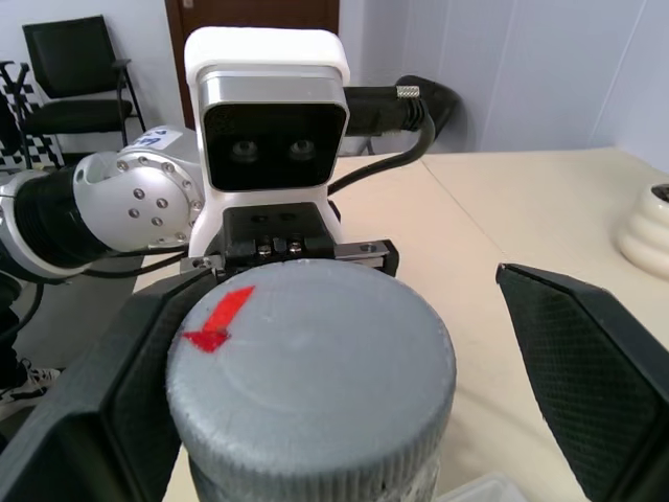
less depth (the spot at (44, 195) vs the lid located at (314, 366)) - The lid located at (314, 366)
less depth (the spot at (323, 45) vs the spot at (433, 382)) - The spot at (433, 382)
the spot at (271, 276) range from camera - 8.1 centimetres
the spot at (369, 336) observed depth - 7.0 centimetres
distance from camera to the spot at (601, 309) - 7.0 centimetres
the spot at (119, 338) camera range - 6.2 centimetres
